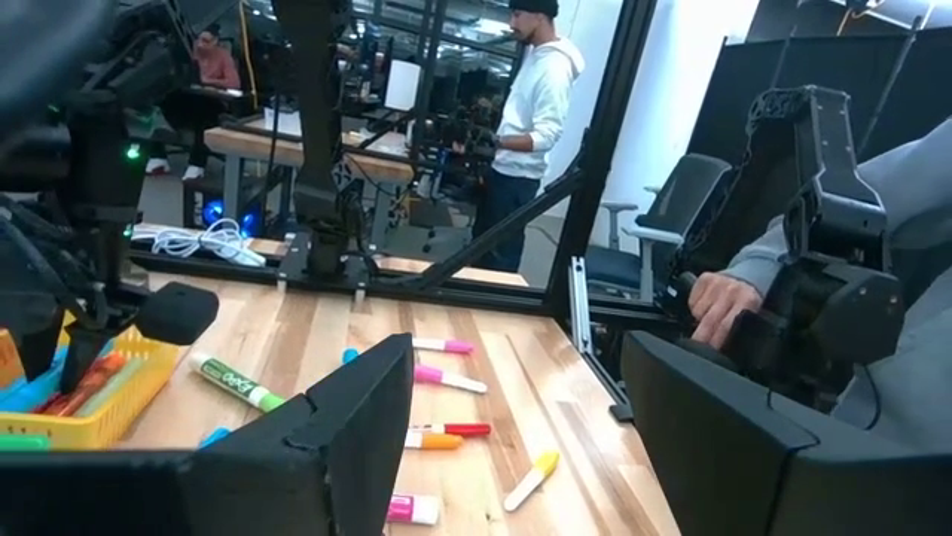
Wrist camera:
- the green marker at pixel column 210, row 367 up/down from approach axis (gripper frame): Down 0.182 m
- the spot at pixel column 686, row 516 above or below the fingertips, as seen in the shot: Below
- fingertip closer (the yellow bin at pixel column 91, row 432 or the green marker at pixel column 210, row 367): The yellow bin
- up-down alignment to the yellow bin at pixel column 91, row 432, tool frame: Down 0.149 m
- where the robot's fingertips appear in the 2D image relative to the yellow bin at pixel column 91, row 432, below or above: Above
